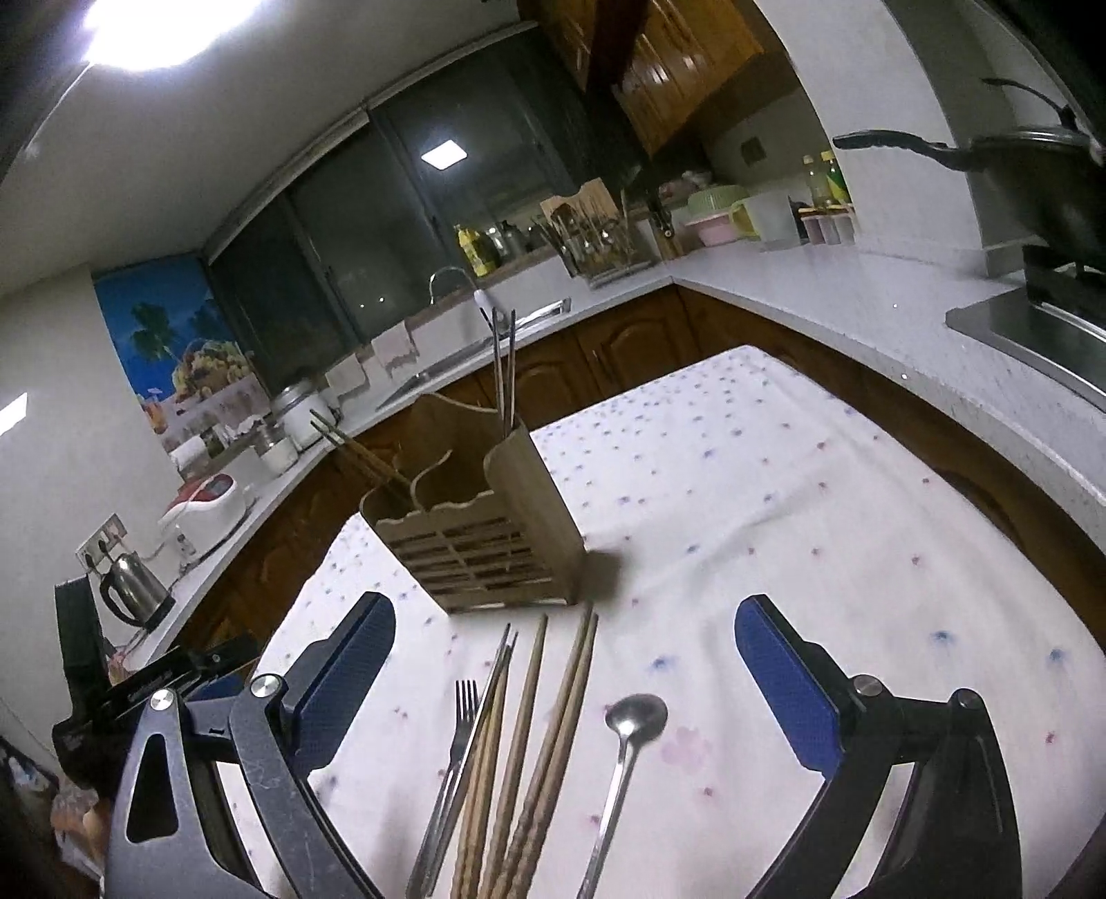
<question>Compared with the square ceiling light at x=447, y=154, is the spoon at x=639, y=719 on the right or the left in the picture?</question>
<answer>right</answer>
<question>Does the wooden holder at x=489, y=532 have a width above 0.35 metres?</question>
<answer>No</answer>
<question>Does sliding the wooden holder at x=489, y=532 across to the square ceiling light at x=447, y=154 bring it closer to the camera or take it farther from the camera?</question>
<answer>farther</answer>
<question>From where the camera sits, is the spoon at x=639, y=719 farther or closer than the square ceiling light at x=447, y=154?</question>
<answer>closer</answer>
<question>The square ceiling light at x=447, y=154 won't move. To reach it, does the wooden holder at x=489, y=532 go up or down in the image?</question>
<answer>up</answer>
